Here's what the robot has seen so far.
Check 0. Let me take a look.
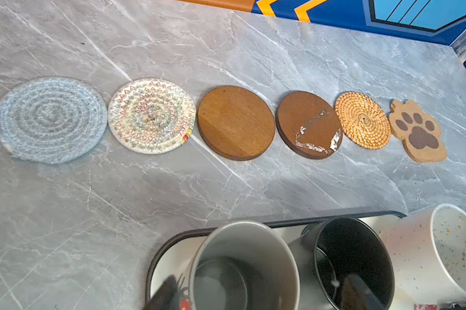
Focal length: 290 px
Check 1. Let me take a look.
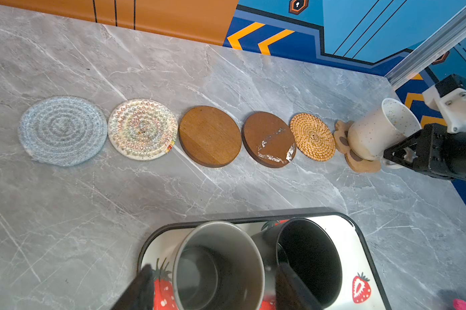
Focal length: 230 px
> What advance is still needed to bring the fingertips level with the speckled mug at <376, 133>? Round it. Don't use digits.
thirty-two centimetres
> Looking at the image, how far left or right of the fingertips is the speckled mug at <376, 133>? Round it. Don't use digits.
thirty centimetres right
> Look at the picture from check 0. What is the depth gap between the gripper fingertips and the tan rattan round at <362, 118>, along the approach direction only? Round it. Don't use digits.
thirty-nine centimetres
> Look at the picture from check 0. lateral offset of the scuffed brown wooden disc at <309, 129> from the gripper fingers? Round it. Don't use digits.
seven centimetres right
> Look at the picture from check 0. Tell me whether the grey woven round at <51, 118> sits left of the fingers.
yes
